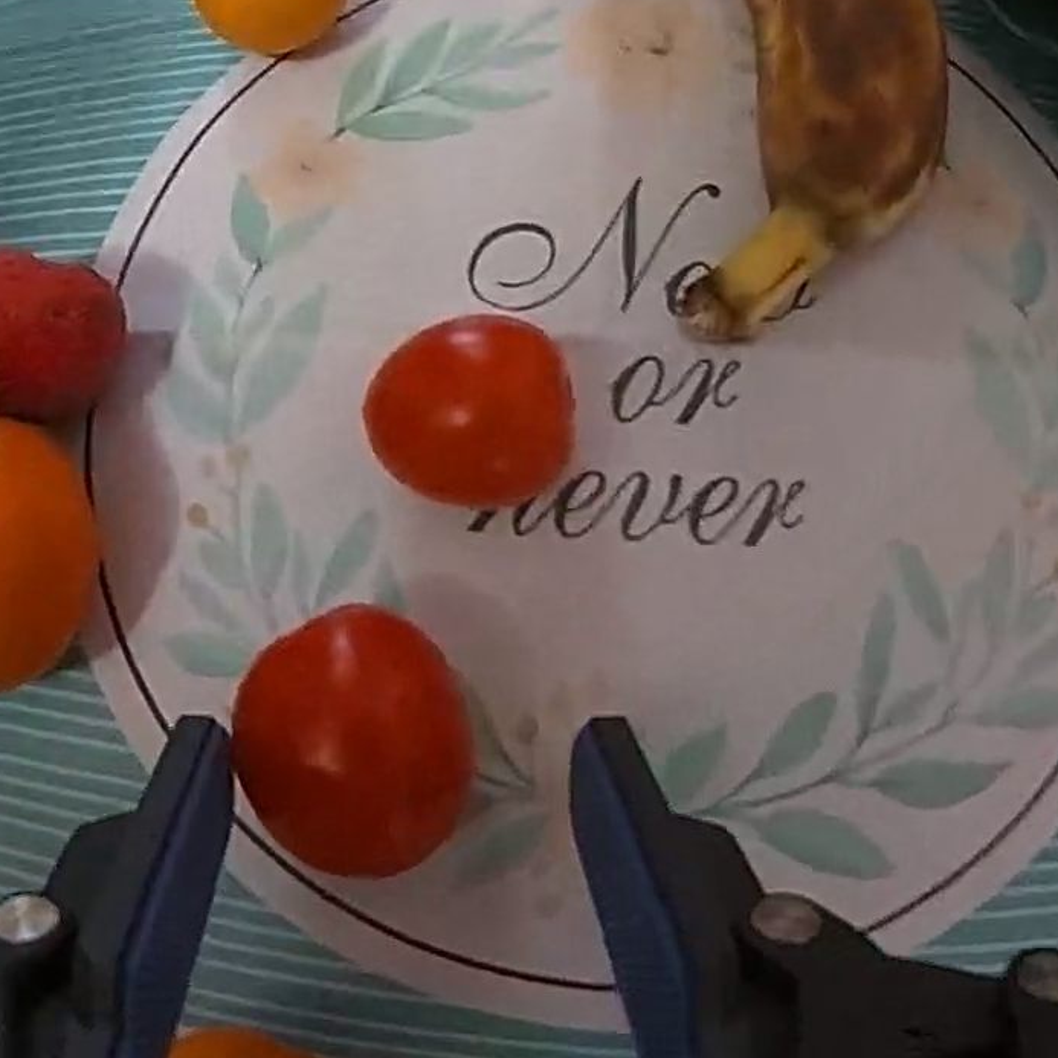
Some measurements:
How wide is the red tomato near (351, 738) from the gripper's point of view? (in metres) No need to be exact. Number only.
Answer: 0.03
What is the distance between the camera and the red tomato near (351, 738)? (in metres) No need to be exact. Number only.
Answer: 0.12
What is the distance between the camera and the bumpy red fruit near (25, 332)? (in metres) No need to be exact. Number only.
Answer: 0.14
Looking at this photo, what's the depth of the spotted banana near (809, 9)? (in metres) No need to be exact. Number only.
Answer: 0.13
